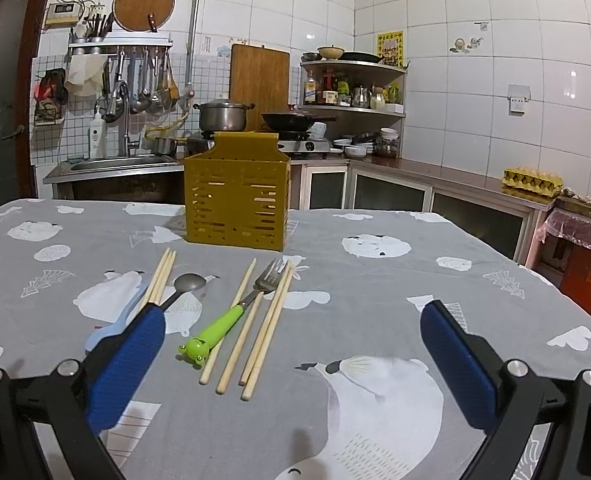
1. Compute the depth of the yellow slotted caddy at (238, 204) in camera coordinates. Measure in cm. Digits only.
44
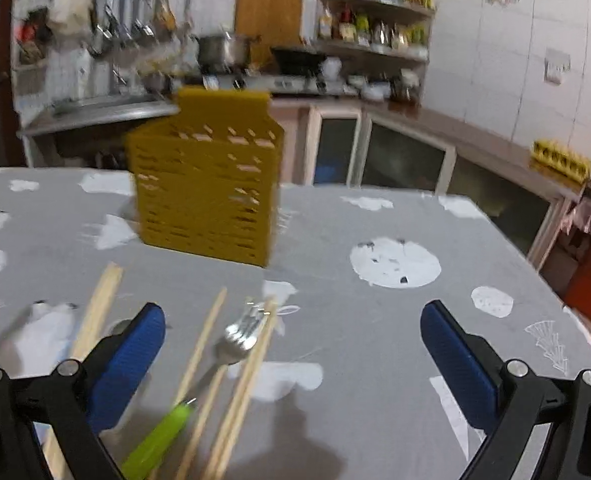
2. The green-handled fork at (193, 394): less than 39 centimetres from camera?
Yes
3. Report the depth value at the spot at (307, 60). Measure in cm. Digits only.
132
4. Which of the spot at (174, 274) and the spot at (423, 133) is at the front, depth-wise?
spot at (174, 274)
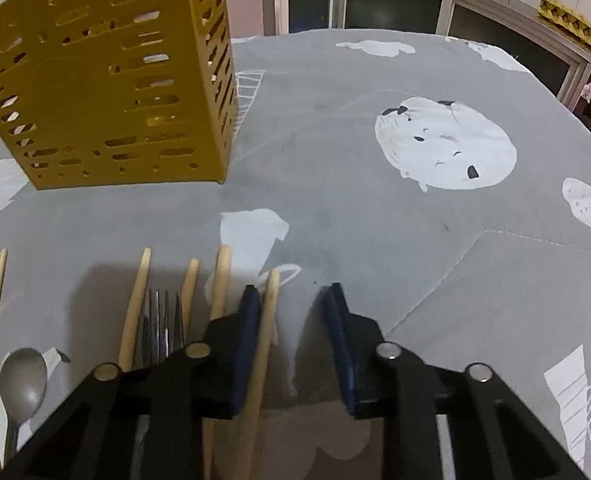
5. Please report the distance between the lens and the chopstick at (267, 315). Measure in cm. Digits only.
12
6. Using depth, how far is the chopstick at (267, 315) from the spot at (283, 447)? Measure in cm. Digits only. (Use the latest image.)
5
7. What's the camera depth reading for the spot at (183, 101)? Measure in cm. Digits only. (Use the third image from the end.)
156
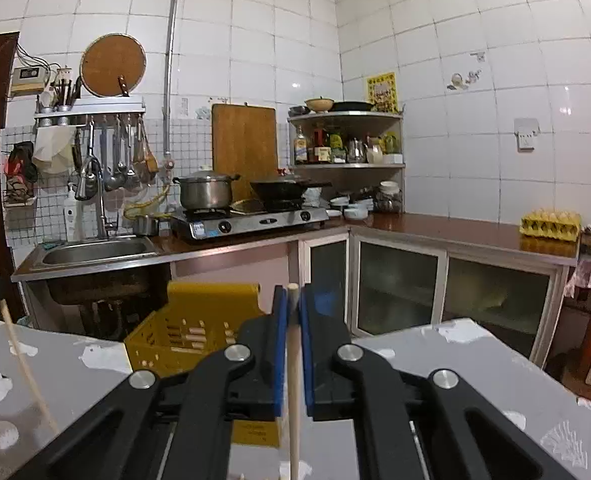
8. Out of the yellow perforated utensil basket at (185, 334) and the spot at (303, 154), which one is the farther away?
spot at (303, 154)
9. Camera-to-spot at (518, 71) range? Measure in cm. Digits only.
115
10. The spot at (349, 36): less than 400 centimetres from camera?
Yes
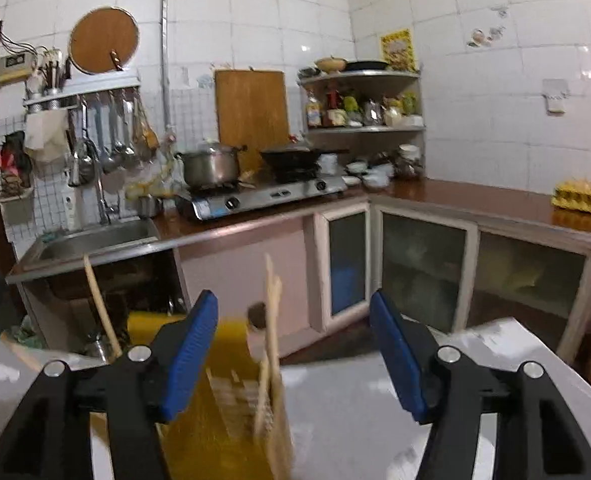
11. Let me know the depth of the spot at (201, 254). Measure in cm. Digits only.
107
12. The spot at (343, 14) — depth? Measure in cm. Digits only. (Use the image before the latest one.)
200
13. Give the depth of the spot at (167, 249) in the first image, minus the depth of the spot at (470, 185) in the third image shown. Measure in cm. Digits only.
25
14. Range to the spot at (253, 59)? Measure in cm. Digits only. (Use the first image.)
172
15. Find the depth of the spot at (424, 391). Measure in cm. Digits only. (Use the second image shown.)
21
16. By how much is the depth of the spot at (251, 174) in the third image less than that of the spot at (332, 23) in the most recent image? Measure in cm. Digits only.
159
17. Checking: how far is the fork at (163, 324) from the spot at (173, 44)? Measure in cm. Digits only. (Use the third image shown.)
12
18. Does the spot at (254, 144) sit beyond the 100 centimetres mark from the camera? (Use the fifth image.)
Yes
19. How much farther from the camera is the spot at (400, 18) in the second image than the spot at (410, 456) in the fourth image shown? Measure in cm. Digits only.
147
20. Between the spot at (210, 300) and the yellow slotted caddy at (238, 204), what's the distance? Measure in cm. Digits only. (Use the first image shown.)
17
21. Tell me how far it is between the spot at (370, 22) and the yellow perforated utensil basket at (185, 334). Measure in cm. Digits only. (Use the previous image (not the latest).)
236
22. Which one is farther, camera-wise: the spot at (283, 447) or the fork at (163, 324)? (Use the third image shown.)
fork at (163, 324)
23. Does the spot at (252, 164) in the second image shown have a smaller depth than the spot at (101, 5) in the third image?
No
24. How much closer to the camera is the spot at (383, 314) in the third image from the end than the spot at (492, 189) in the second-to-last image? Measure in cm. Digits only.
132
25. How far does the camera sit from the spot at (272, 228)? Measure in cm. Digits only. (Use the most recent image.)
124
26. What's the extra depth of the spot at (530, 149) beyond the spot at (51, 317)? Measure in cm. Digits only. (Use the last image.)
28
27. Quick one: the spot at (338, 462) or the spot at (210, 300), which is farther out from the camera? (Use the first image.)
spot at (210, 300)
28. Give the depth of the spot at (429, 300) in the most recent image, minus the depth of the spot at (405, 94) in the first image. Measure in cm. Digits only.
-58
